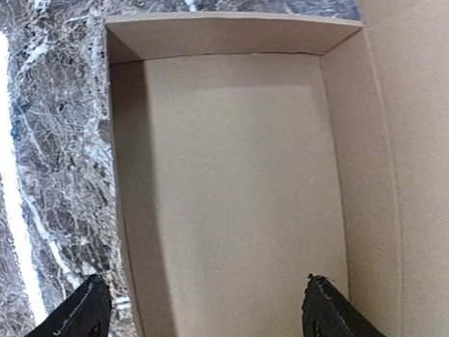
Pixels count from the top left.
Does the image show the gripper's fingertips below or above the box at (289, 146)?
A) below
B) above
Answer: A
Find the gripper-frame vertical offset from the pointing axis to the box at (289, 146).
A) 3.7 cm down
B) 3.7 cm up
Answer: A
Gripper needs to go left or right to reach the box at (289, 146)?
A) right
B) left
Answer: A
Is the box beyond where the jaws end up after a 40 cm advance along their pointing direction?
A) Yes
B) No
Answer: B
